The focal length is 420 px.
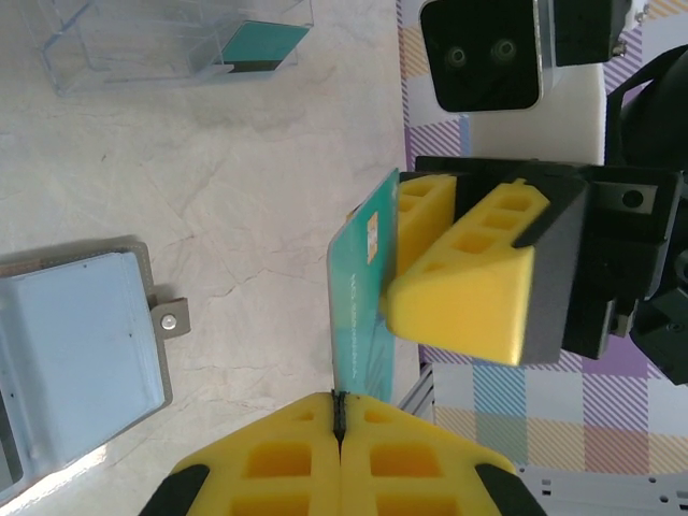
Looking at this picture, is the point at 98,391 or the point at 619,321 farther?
the point at 98,391

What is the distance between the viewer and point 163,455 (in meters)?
0.265

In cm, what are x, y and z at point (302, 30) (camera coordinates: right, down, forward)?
(-2.8, -17.9, 32.9)

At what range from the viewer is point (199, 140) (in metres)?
0.298

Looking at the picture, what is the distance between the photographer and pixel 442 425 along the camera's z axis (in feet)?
2.644

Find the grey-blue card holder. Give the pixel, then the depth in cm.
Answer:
[75,366], 20.8 cm

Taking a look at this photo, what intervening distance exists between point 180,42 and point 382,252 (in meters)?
0.254

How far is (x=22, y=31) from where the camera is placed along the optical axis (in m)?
0.200

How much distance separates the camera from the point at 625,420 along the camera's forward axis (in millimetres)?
660

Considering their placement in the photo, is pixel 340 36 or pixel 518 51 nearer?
pixel 518 51

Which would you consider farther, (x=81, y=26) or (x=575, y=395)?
(x=575, y=395)

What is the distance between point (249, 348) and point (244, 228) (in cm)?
9.7

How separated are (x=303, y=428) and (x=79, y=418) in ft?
0.622

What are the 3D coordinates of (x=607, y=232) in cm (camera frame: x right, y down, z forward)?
(9.6, -0.9, 14.8)

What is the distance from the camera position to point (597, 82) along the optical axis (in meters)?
0.144

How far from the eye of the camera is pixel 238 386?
12.86 inches

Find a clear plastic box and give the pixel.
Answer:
[172,38]

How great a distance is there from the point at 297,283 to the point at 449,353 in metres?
0.478

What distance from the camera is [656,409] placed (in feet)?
2.096
